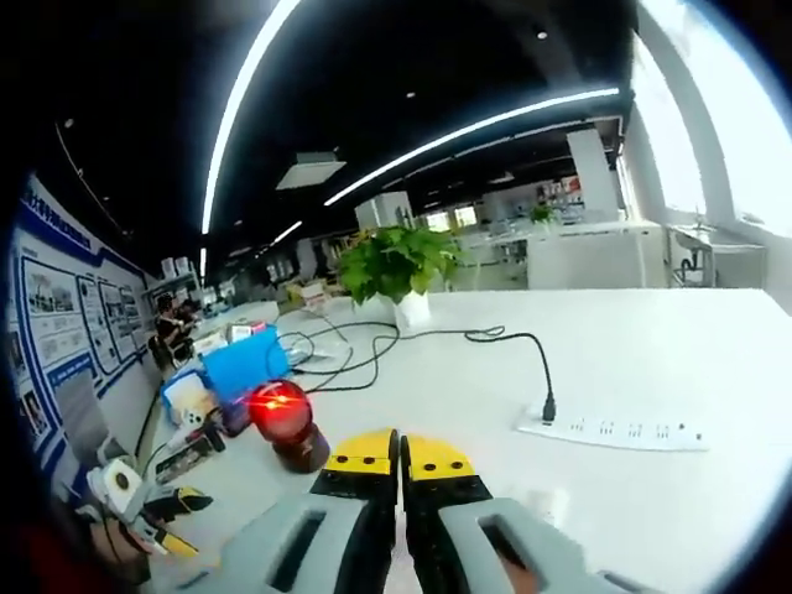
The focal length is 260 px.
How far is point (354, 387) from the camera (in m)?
0.510
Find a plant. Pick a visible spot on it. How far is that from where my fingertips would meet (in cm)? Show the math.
Where the fingertips would meet: at (433, 412), depth ≈ 12.8 cm
Plant: at (391, 262), depth ≈ 68.3 cm
Ahead = object depth - fingertip depth = 68.3 - 12.8 = 55.5 cm
Right of the fingertips ≈ -6.4 cm
Down from the fingertips ≈ -16.7 cm
Straight-line distance = sqrt(ahead^2 + right^2 + down^2) = sqrt(55.5^2 + (-6.4)^2 + (-16.7)^2) = 58.3 cm
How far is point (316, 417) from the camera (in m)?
0.433
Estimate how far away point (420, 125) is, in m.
3.102
